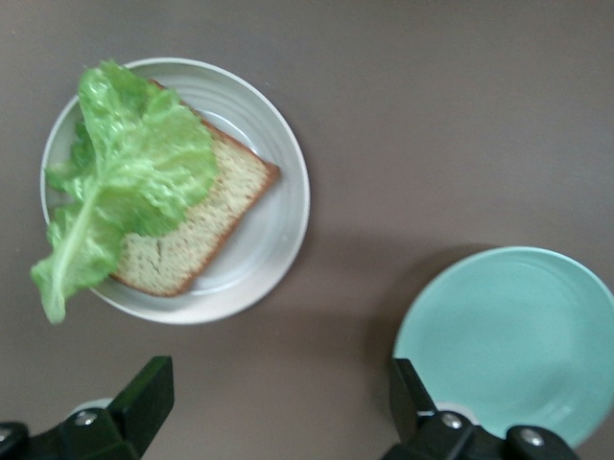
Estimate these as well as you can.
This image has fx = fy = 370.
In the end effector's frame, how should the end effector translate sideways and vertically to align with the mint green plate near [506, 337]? 19 centimeters to the right; 5 centimeters down
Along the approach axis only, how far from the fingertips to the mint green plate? 16 centimeters
